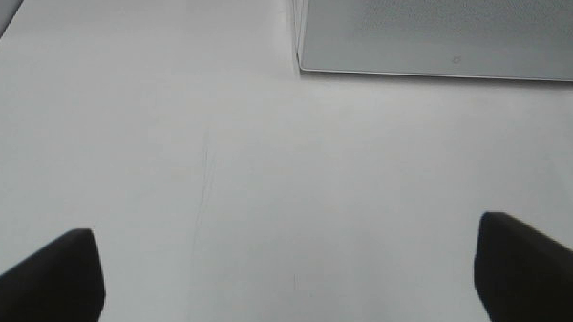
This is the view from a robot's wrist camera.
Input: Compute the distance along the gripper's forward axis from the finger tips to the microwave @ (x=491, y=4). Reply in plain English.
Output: Along where the gripper points, the separation between its tips and the microwave @ (x=491, y=4) is 15.5 inches.
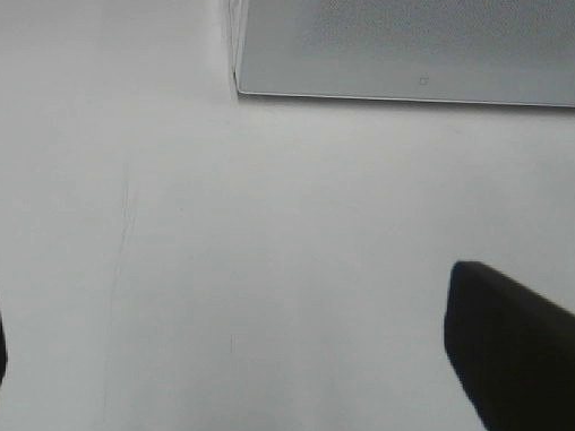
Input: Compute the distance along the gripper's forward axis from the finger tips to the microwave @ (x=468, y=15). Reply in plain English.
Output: Along where the gripper points, the separation between its tips and the microwave @ (x=468, y=15) is 15.5 inches.
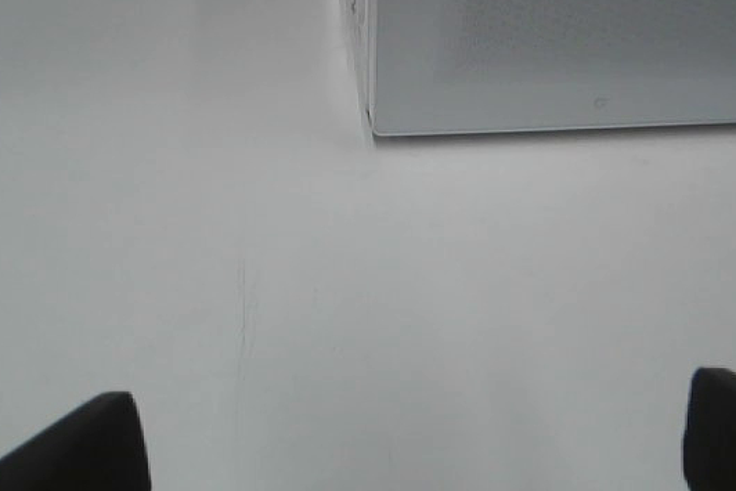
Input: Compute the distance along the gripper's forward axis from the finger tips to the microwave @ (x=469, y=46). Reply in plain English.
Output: Along where the gripper points, the separation between its tips and the microwave @ (x=469, y=46) is 15.3 inches.
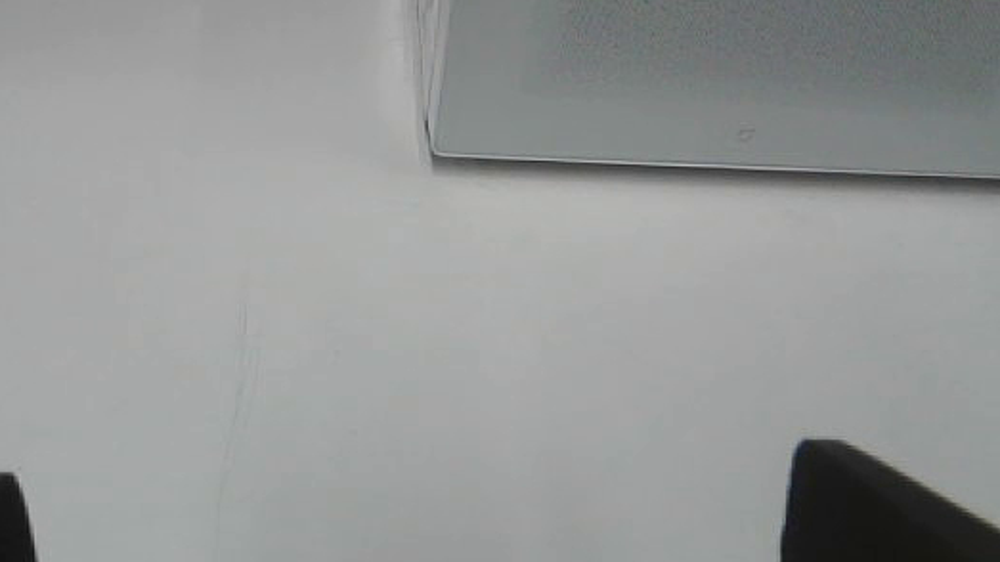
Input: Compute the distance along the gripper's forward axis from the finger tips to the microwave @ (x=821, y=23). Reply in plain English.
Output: Along where the gripper points, the separation between its tips and the microwave @ (x=821, y=23) is 15.5 inches.
